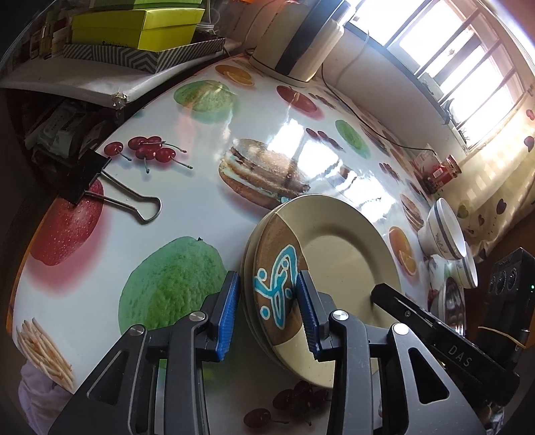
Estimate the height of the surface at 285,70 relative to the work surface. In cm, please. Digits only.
3
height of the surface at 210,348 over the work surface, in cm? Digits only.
6
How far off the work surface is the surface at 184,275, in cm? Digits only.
0
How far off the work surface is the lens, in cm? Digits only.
13
